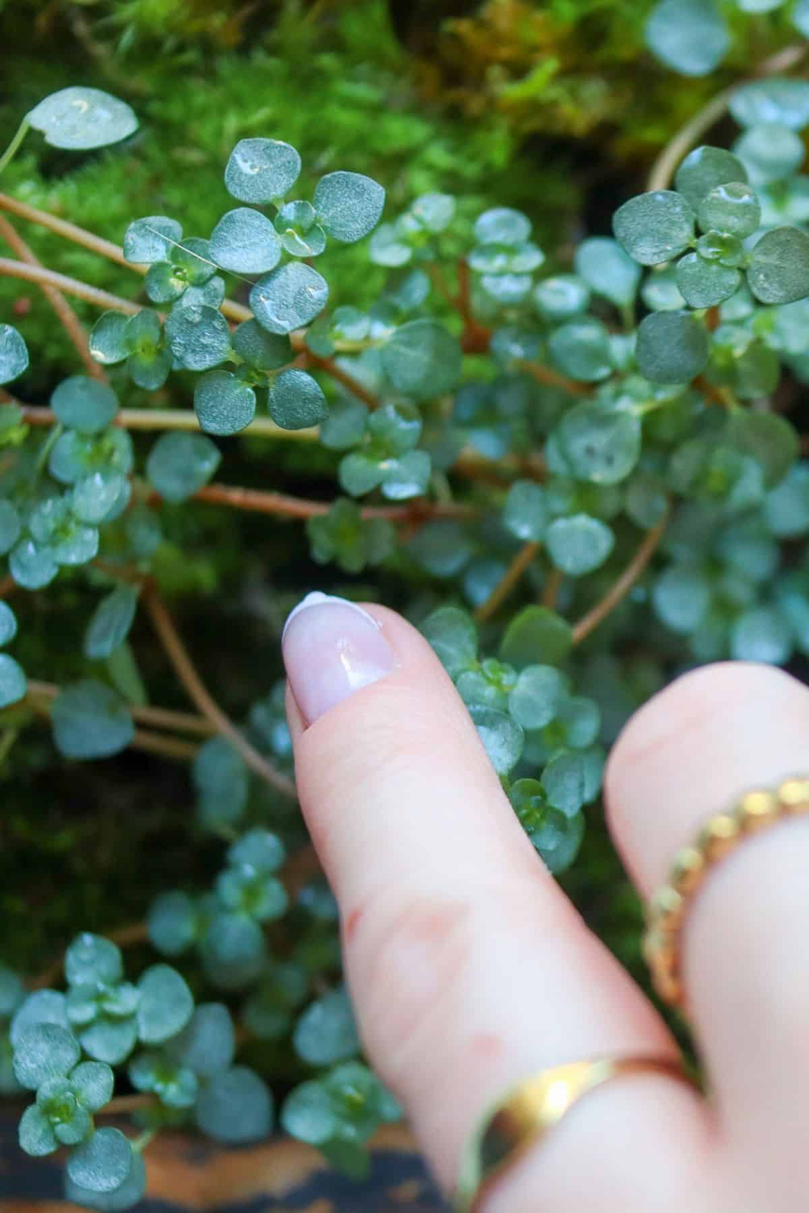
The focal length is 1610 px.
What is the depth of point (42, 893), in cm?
20.9
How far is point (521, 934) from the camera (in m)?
0.129
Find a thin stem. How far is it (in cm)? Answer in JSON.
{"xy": [171, 421], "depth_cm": 17.0}
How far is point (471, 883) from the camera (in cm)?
13.1
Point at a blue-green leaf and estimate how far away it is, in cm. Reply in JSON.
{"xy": [83, 119], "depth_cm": 15.8}
